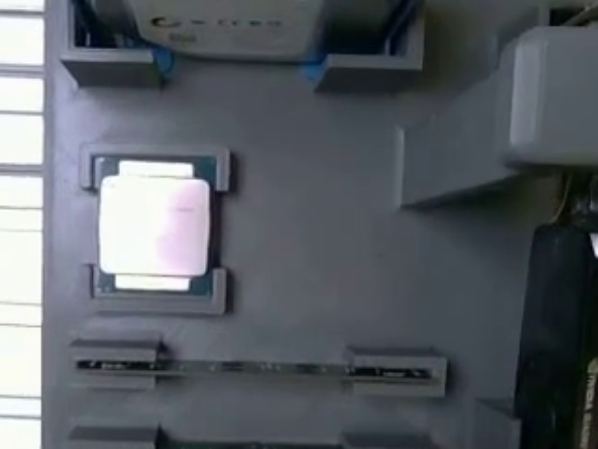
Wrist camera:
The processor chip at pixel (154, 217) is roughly 42 millimeters across.
